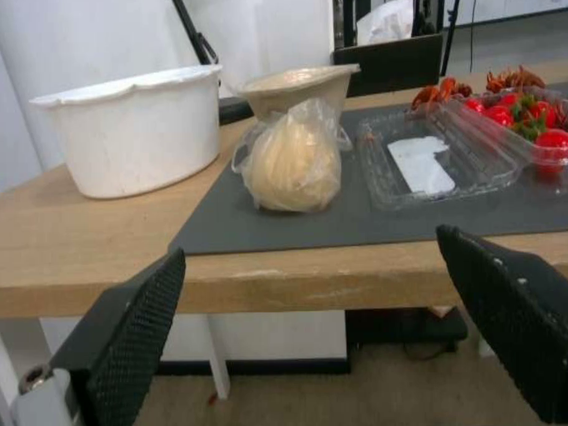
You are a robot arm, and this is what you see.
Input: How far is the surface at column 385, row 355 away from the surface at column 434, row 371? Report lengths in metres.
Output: 0.165 metres
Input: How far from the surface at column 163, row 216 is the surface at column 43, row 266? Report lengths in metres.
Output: 0.102 metres
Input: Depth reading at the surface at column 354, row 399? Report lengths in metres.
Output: 0.981 metres
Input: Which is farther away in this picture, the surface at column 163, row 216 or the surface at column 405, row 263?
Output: the surface at column 163, row 216
